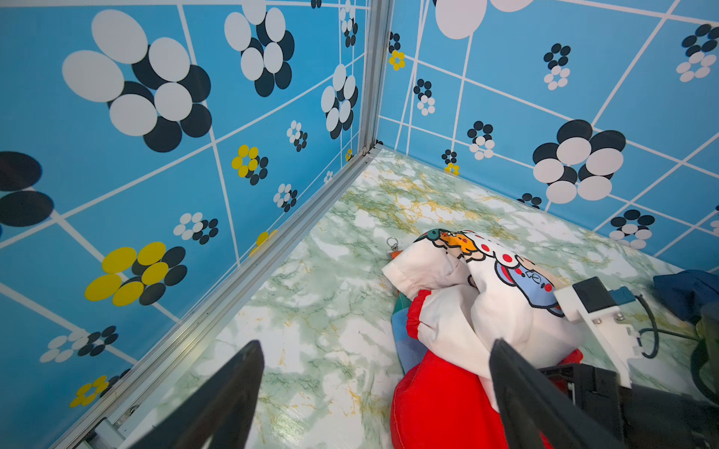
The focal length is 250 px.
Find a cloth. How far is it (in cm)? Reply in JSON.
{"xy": [488, 296], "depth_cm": 26.4}
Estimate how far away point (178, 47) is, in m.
0.237
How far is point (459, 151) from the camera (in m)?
0.611
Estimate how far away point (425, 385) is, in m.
0.272
